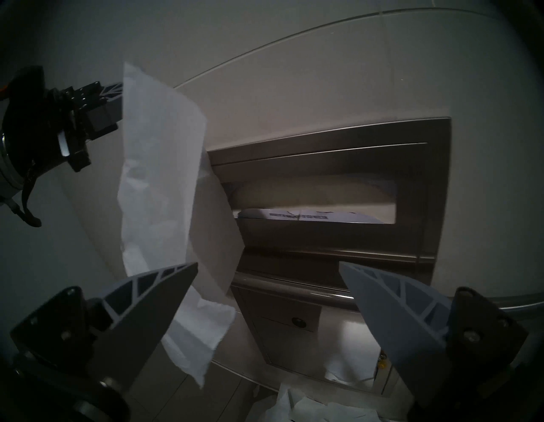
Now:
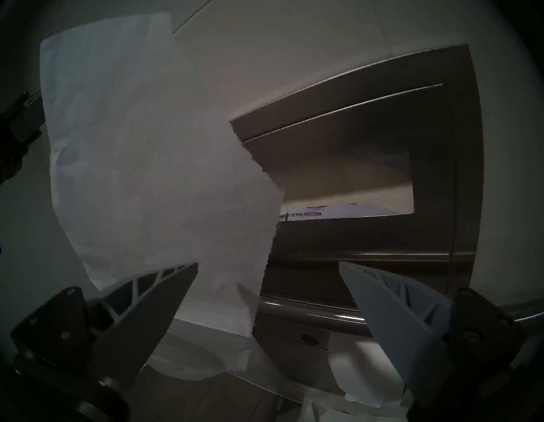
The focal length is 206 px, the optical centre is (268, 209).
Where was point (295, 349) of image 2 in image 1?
[282, 332]
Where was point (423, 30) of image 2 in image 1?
[421, 104]
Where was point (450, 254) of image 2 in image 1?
[417, 257]
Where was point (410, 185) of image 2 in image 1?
[394, 204]
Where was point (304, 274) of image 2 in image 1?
[303, 264]
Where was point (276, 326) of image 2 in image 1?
[270, 310]
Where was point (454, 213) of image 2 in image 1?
[421, 227]
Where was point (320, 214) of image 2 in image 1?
[326, 217]
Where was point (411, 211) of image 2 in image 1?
[393, 222]
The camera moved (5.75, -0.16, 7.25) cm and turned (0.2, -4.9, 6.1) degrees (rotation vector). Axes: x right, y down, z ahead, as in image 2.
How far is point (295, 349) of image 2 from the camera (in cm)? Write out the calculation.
In image 1: (282, 332)
Lens distortion: too large to triangulate
Depth ≈ 46.1 cm
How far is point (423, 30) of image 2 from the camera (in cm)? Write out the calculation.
In image 1: (421, 104)
Lens distortion: too large to triangulate
Depth ≈ 11.2 cm
